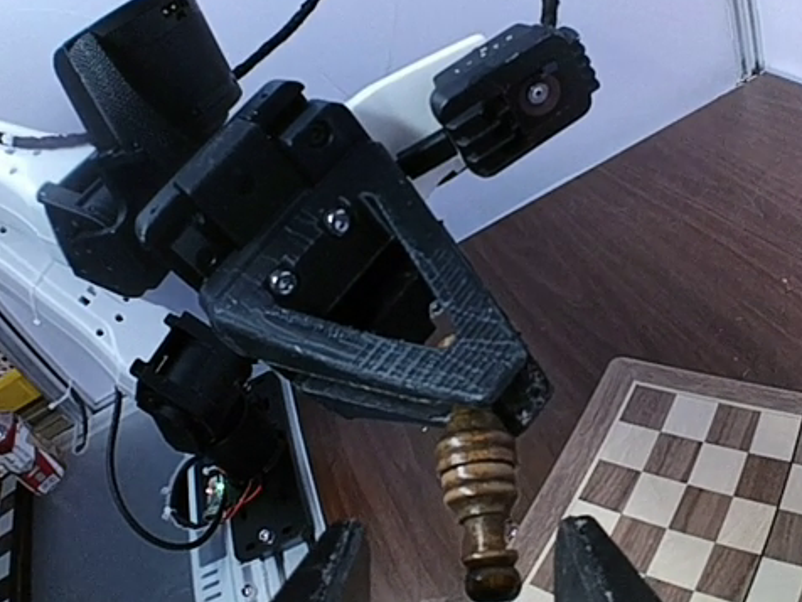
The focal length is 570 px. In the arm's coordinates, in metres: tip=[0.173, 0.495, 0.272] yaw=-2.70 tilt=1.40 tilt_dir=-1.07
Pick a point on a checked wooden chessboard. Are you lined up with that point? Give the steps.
Checked wooden chessboard: pixel (765, 506)
Where the gripper would land if lowered vertically: (474, 560)
Error right in the image: about 0.102 m
Error up in the image: about 0.092 m
Image right, in the arm's axes = (cos(yaw), sin(yaw)) = (cos(-2.70), sin(-2.70)) = (-0.904, -0.427)
Image up, in the arm's axes = (-sin(yaw), cos(yaw)) = (0.427, -0.904)
Move = error right * image right + error up * image up = 0.102 * (-0.904, -0.427) + 0.092 * (0.427, -0.904) = (-0.053, -0.127) m
New position = tip + move = (0.173, 0.495) + (-0.053, -0.127) = (0.120, 0.368) m
Distance to move = sqrt((-0.053)^2 + (-0.127)^2) = 0.138 m
Lined up (within 0.02 m)? 0.138 >= 0.02, so no
